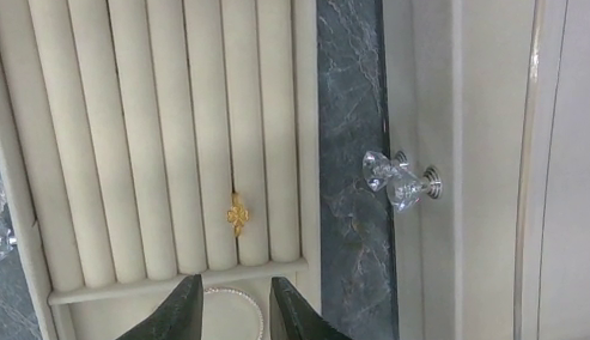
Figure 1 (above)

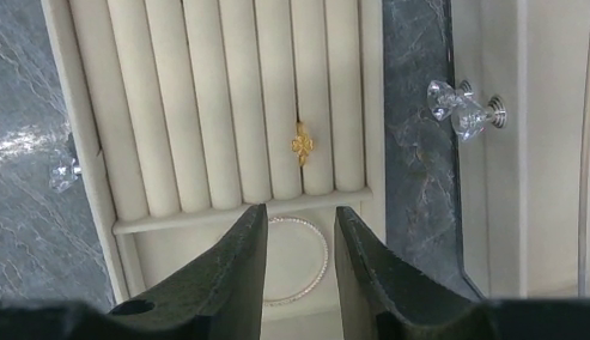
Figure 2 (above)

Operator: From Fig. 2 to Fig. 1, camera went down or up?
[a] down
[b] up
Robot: [b]
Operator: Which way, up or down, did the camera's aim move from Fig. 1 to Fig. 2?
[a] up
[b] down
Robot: [b]
